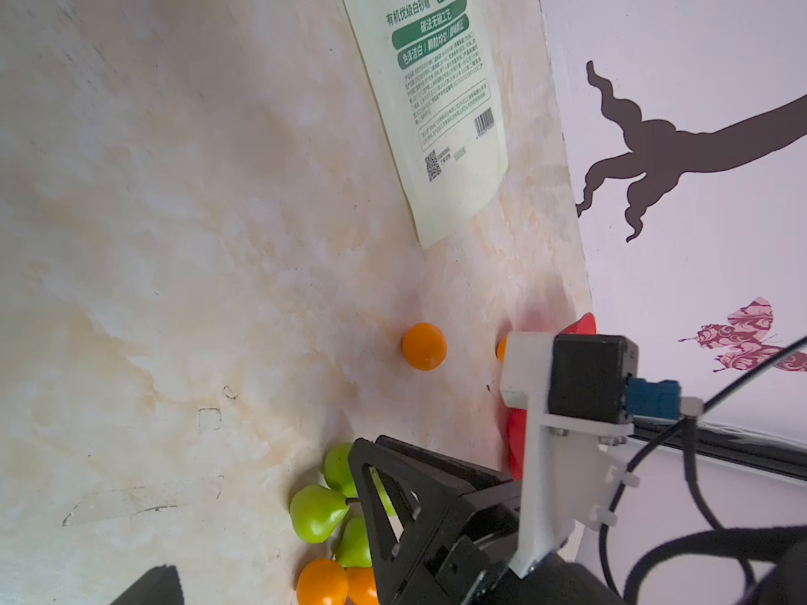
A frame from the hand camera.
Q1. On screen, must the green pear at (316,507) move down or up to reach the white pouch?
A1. up

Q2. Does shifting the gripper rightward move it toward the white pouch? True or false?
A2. true

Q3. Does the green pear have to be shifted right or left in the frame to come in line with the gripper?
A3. right

